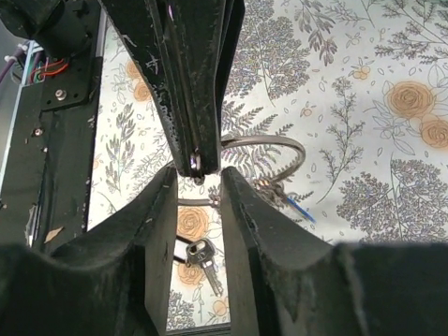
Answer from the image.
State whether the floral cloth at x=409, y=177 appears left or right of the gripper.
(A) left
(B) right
(B)

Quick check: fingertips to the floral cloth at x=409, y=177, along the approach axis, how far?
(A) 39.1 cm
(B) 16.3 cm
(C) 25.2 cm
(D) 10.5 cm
(D)

